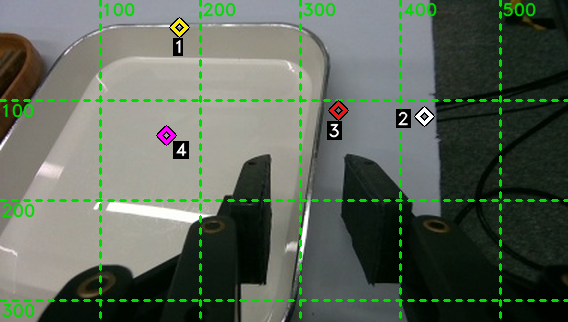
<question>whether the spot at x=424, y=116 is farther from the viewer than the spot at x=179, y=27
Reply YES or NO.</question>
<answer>NO.</answer>
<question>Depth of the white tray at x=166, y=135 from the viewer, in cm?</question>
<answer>Along the camera's viewing axis, the white tray at x=166, y=135 is 14.6 cm out.</answer>
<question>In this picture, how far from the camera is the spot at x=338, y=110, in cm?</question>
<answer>The depth at the spot at x=338, y=110 is 13.9 cm.</answer>
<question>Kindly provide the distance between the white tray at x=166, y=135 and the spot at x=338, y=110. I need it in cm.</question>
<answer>The actual distance between the white tray at x=166, y=135 and the spot at x=338, y=110 is close to 8.6 cm.</answer>
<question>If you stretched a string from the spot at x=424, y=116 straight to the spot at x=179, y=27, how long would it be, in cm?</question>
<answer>The spot at x=424, y=116 and the spot at x=179, y=27 are 13.2 cm apart.</answer>
